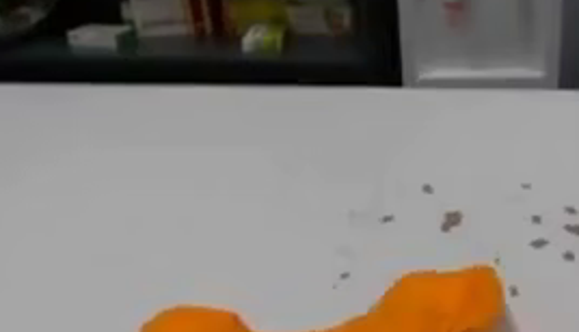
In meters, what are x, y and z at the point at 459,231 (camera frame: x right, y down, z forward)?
(0.076, 0.030, 0.314)

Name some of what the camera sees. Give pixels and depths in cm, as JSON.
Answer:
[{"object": "raised collar", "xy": [437, 302], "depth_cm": 25.9}]

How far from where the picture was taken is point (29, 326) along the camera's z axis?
30.3 centimetres

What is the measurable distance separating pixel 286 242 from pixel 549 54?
110.0 cm

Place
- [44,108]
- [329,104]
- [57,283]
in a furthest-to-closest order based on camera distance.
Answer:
1. [44,108]
2. [329,104]
3. [57,283]

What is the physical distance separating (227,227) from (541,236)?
146 millimetres

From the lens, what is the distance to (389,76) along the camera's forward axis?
154.9 centimetres

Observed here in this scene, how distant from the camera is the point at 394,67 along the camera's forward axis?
156.3cm

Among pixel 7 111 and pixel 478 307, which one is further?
pixel 7 111

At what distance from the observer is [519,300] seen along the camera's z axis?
10.49 inches

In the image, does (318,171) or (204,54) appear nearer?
(318,171)

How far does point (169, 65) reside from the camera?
5.314ft

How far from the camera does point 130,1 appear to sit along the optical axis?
1726 mm

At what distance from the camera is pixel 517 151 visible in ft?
1.214

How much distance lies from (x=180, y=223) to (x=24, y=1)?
1666mm

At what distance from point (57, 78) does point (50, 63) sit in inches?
1.42

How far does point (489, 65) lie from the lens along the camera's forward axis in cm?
132.9

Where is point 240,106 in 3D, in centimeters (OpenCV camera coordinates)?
(-2.9, -3.7, 47.2)
